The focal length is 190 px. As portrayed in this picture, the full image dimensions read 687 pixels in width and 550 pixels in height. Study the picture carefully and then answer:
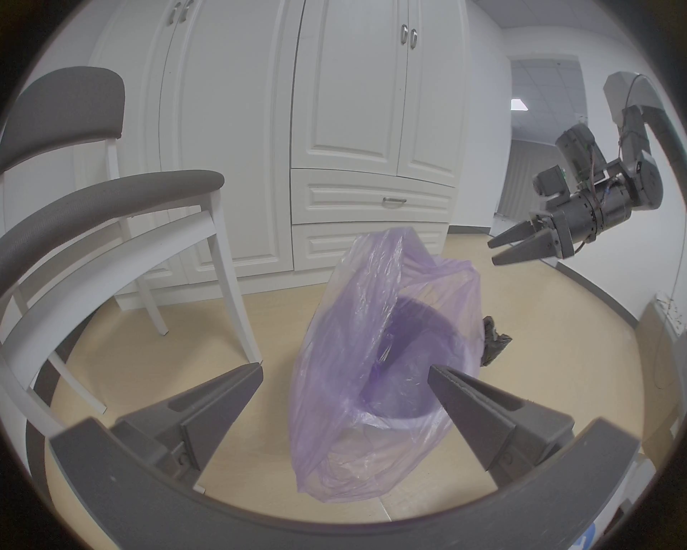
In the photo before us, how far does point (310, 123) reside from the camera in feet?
1.507

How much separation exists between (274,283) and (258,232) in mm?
216

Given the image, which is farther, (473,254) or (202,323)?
(473,254)

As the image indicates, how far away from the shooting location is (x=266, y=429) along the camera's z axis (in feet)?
0.951

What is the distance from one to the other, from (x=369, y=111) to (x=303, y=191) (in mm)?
359

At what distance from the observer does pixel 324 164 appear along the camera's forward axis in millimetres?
540

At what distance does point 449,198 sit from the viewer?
79.2 cm

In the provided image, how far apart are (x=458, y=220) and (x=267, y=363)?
79.50 inches

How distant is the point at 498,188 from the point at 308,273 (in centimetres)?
243.0

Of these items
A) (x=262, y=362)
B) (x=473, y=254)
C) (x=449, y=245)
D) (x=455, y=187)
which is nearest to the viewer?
(x=262, y=362)

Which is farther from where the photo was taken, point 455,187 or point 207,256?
point 455,187

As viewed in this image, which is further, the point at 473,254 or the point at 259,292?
the point at 473,254

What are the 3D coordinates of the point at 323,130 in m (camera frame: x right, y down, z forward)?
(-0.059, -0.452, 0.483)

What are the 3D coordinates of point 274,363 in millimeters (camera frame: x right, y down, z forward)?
(-175, 226, 432)

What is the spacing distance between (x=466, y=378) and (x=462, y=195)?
2.015 m

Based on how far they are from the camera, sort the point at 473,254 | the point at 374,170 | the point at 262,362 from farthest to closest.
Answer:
the point at 473,254 → the point at 374,170 → the point at 262,362

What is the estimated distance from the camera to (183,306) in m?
0.567

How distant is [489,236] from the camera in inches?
74.51

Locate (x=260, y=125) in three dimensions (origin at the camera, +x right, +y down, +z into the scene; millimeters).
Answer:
(-236, -430, 413)

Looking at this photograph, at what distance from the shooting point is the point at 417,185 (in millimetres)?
694

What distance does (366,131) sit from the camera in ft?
1.726

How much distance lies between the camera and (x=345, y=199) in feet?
2.042

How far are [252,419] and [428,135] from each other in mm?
1064
